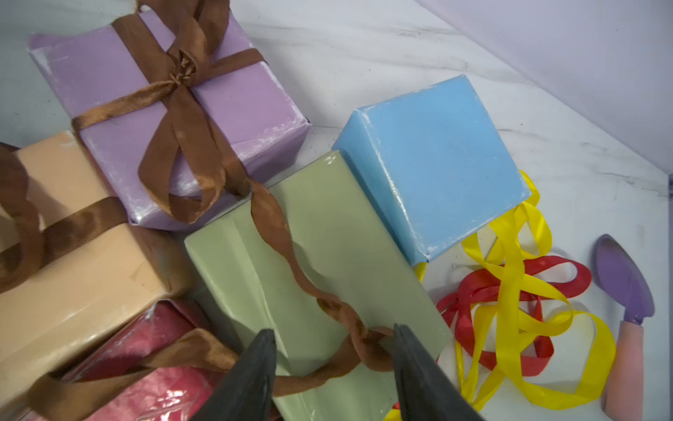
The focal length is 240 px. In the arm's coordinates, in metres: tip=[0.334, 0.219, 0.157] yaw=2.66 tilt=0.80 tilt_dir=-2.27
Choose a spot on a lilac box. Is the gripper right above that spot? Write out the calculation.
Lilac box: at (87, 66)
Spot straight below the gripper: (310, 318)
Error right in the picture: about -0.159 m
Error up in the picture: about 0.148 m
Picture right, in the arm's axes = (cos(yaw), sin(yaw)) = (cos(2.66), sin(2.66)) = (-0.886, 0.463)
Picture up, in the arm's axes = (-sin(yaw), cos(yaw)) = (-0.463, -0.886)
Move = error right * picture right + error up * picture up = -0.159 * (-0.886, 0.463) + 0.148 * (-0.463, -0.886) = (0.072, -0.205) m
New position = tip + move = (0.334, 0.219) + (0.072, -0.205) = (0.406, 0.014) m
Length of the move = sqrt(0.072^2 + (-0.205)^2) = 0.217 m
Lined up (within 0.02 m)? 0.217 >= 0.02, so no
